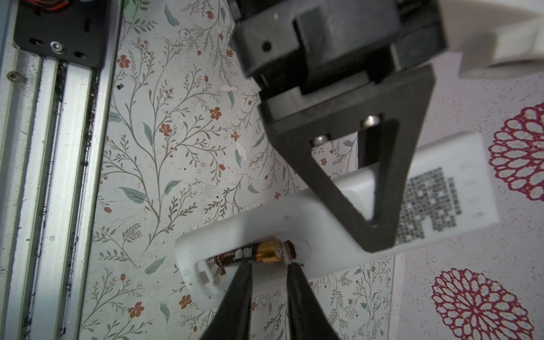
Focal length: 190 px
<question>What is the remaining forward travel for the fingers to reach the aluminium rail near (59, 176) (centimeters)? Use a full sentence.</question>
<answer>The gripper's remaining advance to be level with the aluminium rail near (59, 176) is 13.4 centimeters.</answer>
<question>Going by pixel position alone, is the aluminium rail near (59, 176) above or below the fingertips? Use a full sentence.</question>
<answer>In the shot, the aluminium rail near (59, 176) is above the fingertips.</answer>
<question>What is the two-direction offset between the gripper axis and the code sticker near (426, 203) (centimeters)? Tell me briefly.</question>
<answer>The gripper should go 8.1 centimeters right and 2.8 centimeters up.</answer>
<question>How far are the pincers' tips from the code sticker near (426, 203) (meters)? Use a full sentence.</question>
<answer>The code sticker near (426, 203) lies roughly 0.087 meters from the fingertips.</answer>
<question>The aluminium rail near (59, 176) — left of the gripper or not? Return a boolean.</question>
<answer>true</answer>
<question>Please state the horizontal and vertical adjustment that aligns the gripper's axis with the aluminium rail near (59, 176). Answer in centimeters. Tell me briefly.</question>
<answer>You'd move 24.5 centimeters left and 2.4 centimeters down.</answer>
